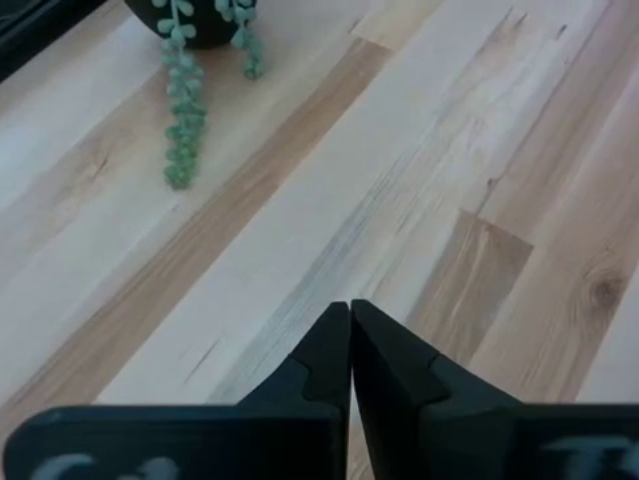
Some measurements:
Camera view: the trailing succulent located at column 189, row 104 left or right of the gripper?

Confirmed: left.

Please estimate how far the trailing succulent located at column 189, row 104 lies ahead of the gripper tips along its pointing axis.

184 mm ahead.

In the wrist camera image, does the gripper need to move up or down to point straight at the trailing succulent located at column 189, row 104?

It's up.

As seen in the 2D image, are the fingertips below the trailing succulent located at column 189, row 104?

Yes.

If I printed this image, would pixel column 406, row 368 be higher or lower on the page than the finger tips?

Pixel column 406, row 368 is lower in the image.

